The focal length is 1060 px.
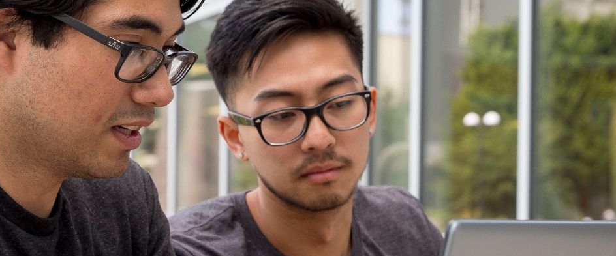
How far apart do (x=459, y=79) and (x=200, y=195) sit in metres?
3.01

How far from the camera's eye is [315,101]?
2.05m

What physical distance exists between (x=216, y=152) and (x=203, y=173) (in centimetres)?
27

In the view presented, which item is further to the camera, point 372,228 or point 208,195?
point 208,195

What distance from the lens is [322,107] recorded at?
80.0 inches

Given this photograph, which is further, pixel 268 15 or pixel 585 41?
pixel 585 41

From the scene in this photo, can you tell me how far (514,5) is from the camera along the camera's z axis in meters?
4.77

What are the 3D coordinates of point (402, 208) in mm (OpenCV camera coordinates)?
(210, 179, 2365)

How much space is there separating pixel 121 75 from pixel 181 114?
258 inches

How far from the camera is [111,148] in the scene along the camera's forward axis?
146 cm

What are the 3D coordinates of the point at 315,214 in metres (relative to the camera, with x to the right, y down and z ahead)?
(0.01, 0.17, 2.05)

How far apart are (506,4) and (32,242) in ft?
12.1

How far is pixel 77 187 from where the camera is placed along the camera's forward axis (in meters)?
1.61

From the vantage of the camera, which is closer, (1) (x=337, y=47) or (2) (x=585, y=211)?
(1) (x=337, y=47)

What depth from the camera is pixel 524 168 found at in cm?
460

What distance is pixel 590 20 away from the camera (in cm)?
434

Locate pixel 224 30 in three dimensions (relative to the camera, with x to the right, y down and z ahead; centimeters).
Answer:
(-17, -20, 217)

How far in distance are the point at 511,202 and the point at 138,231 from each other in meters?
3.26

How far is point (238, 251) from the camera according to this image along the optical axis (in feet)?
6.60

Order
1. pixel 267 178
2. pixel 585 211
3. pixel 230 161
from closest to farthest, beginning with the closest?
pixel 267 178 → pixel 585 211 → pixel 230 161

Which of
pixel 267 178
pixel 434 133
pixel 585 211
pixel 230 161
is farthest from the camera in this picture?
pixel 230 161

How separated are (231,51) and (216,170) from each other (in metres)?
5.29

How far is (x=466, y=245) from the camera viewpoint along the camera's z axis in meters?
1.03
